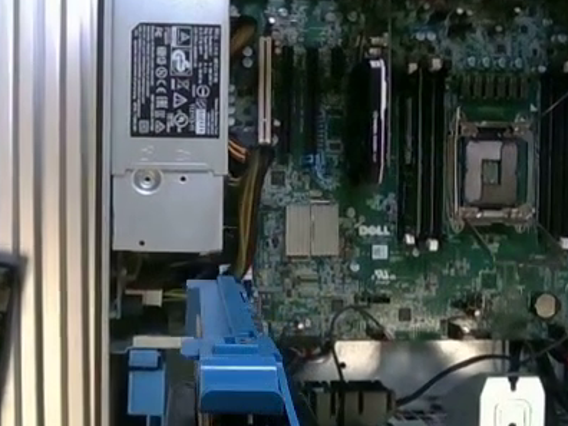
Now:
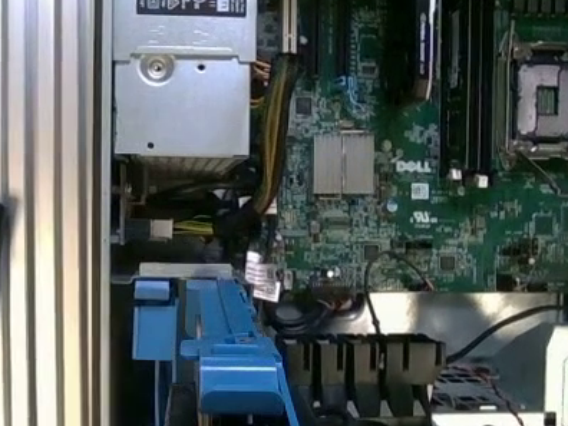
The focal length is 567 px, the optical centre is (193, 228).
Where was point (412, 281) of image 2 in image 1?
[373, 331]
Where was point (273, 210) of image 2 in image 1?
[248, 276]
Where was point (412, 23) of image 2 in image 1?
[367, 118]
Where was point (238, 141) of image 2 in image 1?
[214, 238]
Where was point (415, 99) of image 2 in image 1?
[370, 181]
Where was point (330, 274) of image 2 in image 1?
[301, 325]
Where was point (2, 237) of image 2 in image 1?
[14, 293]
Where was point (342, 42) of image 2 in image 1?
[310, 124]
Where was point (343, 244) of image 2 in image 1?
[313, 298]
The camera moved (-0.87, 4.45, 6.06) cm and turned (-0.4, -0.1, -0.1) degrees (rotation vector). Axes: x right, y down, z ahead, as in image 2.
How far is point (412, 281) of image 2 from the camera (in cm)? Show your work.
Match in image 1: (373, 331)
Lens distortion: small
Without the rotation = (373, 331) rotated by (0.4, 0.1, 0.1) degrees = (374, 327)
Shift in y = 327 - 281 = 46 px
Pixels from centre = 327 - 228 = 99 px
Depth = (focal length * move down - pixels from centre * move ahead) / shift = (567 * 4.45 - 99 * 6.06) / 46 = (2523.15 - 599.94) / 46 = 1923.21 / 46 = 41.8 cm
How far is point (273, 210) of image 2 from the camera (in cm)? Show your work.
Match in image 1: (248, 276)
Lens distortion: small
Without the rotation = (248, 276) rotated by (0.4, 0.1, 0.1) degrees = (249, 272)
Shift in y = 272 - 210 = 62 px
Pixels from centre = 272 - 228 = 44 px
Depth = (focal length * move down - pixels from centre * move ahead) / shift = (567 * 4.45 - 44 * 6.06) / 62 = (2523.15 - 266.64) / 62 = 2256.51 / 62 = 36.4 cm
